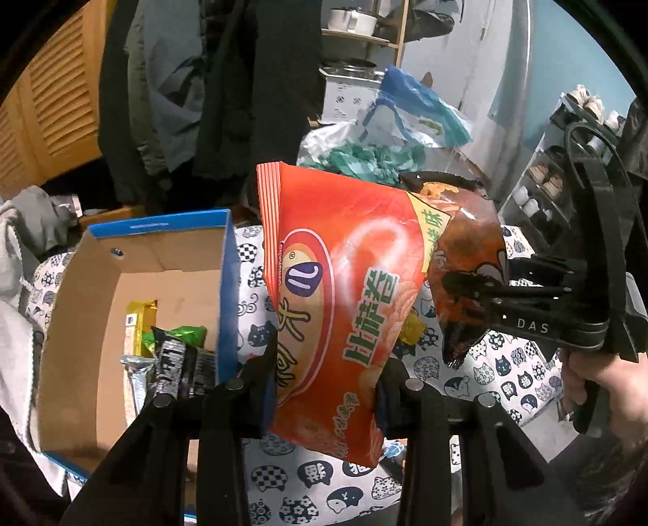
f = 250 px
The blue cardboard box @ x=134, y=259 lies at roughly 29.6 cm from the camera.
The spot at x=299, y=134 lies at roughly 43.0 cm from the camera.
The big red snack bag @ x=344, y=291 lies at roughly 8.4 cm from the camera.
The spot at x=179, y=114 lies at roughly 40.1 cm from the camera.
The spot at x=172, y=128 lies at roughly 40.7 cm from the camera.
